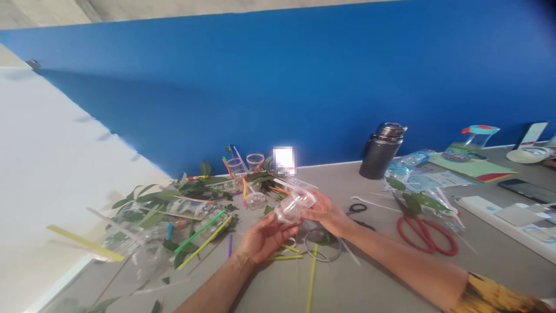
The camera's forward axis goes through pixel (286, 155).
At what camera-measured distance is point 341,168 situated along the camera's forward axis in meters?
0.59

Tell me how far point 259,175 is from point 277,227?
9.31 inches

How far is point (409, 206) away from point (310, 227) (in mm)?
296

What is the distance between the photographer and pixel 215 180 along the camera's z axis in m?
0.60

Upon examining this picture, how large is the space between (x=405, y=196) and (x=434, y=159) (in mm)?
400

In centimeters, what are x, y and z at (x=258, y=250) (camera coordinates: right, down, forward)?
(-5.5, 25.3, 27.4)

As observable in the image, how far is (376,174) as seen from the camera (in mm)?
514

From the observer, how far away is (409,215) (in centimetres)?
38.0

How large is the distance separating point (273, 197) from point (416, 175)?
560mm

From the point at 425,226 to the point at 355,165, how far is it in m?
0.31

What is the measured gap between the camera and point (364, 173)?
0.55 m

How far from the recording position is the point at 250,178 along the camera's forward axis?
0.51 metres

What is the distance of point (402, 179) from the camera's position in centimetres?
45.4

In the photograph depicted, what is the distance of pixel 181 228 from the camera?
0.39 meters

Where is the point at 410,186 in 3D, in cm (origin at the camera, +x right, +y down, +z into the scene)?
(43.7, 14.4, 48.1)

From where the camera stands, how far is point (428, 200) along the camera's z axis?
0.36 meters

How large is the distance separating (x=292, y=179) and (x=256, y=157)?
166 mm

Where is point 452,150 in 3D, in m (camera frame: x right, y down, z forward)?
(0.680, -0.027, 0.560)
